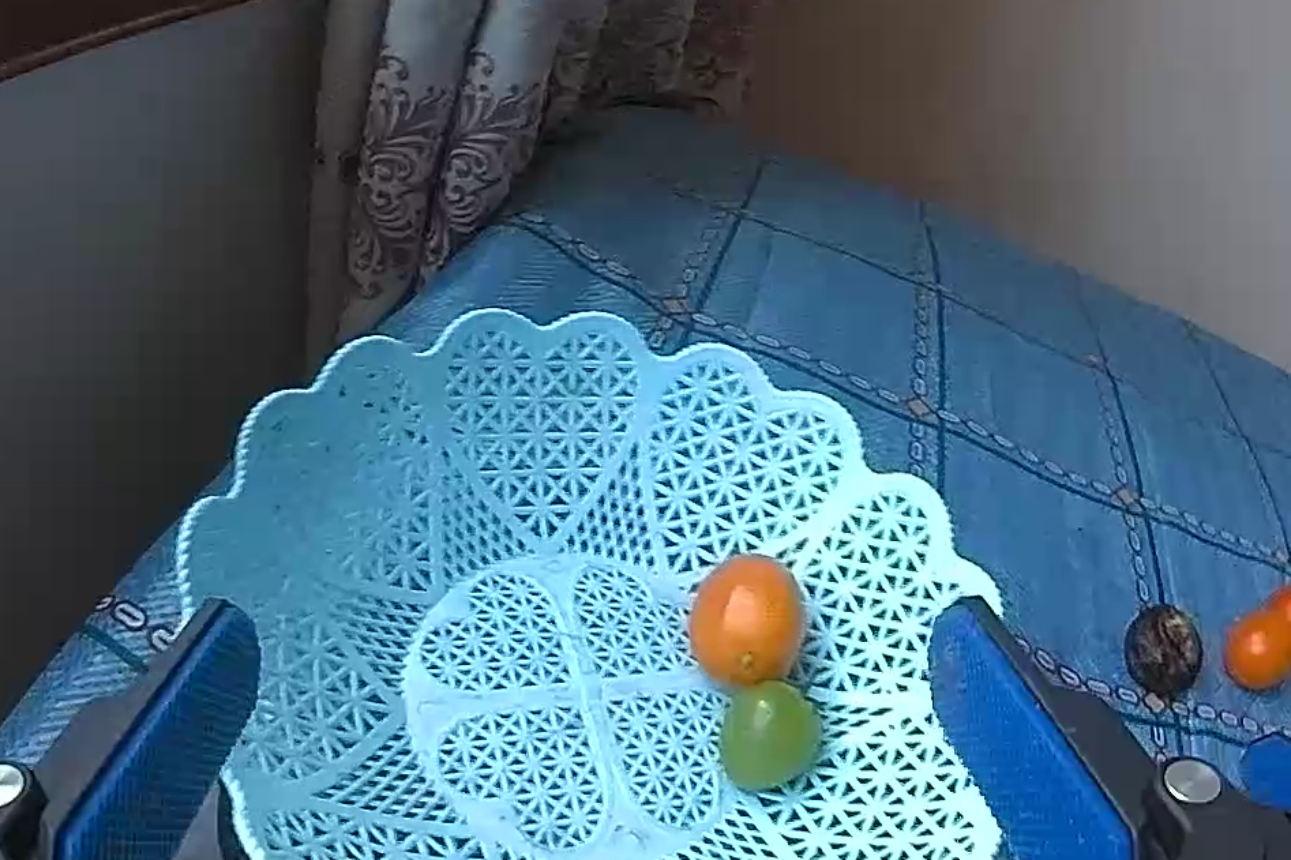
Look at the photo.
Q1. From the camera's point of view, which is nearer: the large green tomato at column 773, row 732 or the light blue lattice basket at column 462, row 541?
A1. The large green tomato.

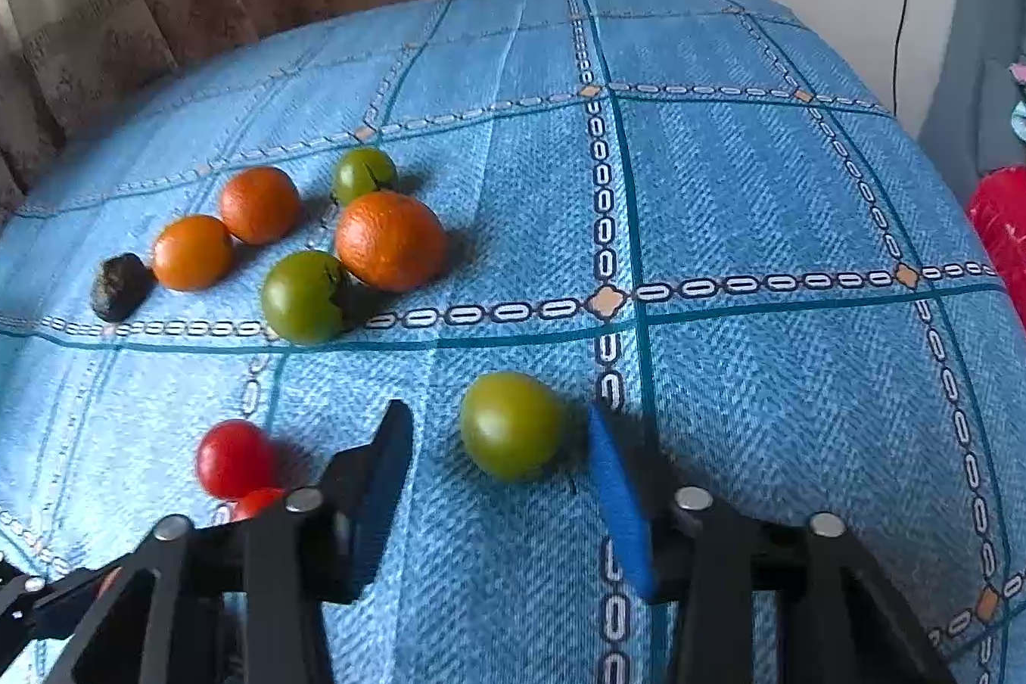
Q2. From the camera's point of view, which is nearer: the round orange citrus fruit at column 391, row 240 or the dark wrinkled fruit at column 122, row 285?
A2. The round orange citrus fruit.

